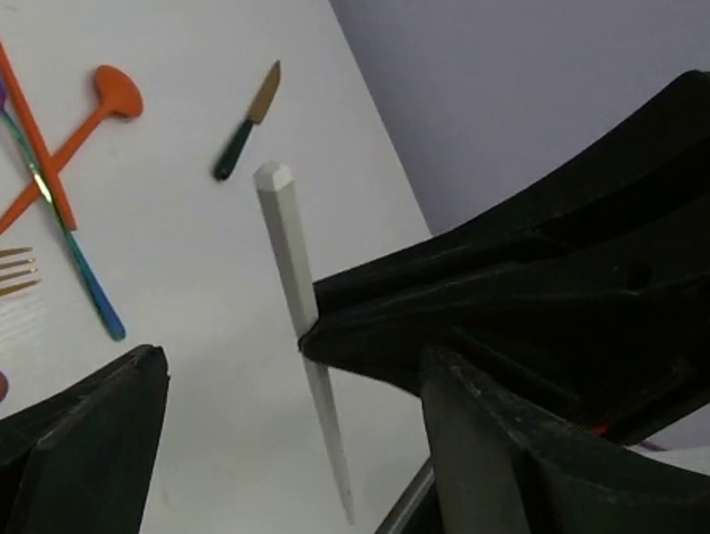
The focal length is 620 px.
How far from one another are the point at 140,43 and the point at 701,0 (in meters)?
0.560

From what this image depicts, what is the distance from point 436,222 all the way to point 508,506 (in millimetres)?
775

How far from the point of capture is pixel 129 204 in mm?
410

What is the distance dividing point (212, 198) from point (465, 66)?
43.5 centimetres

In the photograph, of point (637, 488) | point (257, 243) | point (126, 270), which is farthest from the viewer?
point (257, 243)

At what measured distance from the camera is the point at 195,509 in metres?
0.374

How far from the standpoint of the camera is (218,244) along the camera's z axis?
470 mm

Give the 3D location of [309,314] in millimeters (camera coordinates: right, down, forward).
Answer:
(-11, 12, 149)

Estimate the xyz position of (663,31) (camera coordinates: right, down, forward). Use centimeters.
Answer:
(32.5, -24.9, 68.3)

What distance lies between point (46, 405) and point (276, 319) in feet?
1.301

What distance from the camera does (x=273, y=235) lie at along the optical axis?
0.414 ft

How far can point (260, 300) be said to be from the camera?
1.599 feet

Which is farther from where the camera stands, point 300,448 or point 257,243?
point 257,243

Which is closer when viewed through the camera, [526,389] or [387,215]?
[526,389]

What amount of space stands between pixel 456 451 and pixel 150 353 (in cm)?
6.9

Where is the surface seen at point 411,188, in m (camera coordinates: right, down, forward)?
(0.075, -0.105, 0.852)

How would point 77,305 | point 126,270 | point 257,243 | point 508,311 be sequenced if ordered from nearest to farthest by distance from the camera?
point 508,311 < point 77,305 < point 126,270 < point 257,243

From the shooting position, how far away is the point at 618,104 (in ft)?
2.357

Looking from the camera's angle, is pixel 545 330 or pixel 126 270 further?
pixel 126 270

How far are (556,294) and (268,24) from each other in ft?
1.852

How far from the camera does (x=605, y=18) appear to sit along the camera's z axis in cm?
70.3

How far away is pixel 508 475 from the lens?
8.4 centimetres

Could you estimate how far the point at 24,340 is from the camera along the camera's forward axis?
1.051ft
